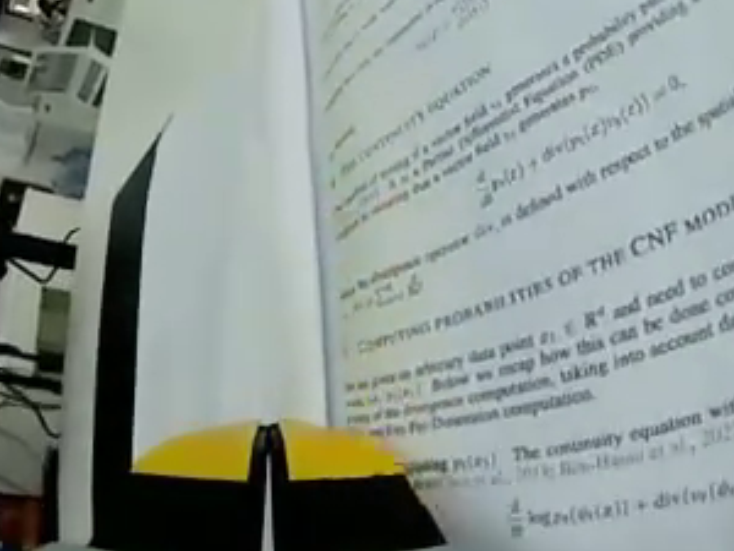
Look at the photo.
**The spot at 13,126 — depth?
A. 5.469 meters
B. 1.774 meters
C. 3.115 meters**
C

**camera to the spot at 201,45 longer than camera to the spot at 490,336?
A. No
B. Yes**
B

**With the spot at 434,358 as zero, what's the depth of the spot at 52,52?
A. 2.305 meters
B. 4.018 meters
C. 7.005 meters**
A

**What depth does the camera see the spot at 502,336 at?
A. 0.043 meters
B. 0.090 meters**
B

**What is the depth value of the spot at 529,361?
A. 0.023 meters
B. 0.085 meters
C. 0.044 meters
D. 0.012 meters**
B

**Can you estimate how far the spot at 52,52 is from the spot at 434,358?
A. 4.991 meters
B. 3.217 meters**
B

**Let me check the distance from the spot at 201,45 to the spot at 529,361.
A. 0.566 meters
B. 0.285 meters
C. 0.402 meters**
B

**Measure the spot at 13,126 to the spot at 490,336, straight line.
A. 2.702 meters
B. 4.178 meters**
B

